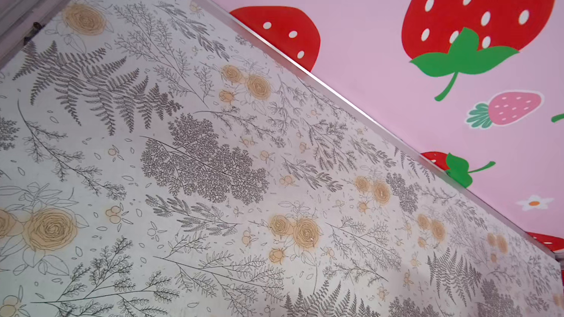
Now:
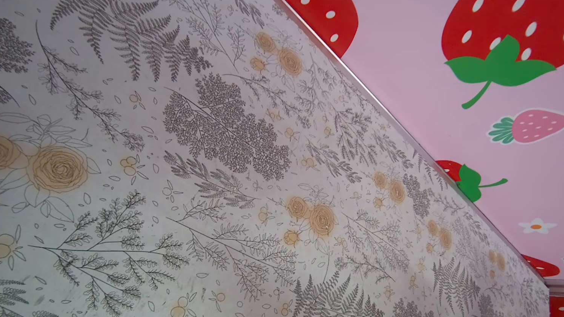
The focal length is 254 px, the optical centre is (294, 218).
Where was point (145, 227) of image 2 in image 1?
[134, 268]
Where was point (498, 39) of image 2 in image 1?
[456, 32]
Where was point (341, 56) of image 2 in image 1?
[310, 70]
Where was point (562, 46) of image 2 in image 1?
[519, 30]
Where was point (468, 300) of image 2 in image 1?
[470, 288]
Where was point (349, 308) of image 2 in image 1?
[342, 314]
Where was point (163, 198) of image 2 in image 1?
[149, 239]
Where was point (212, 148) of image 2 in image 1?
[191, 184]
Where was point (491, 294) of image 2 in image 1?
[495, 278]
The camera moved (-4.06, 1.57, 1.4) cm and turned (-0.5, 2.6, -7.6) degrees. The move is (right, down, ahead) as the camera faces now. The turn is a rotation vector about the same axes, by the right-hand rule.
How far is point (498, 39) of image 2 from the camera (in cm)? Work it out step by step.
Same point in image 1: (456, 32)
Lens distortion: small, but non-square pixels can throw off triangulation
Estimated depth ≈ 35.2 cm
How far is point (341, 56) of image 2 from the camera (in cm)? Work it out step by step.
Same point in image 1: (310, 70)
Lens distortion: small, but non-square pixels can throw off triangulation
Estimated depth ≈ 45.0 cm
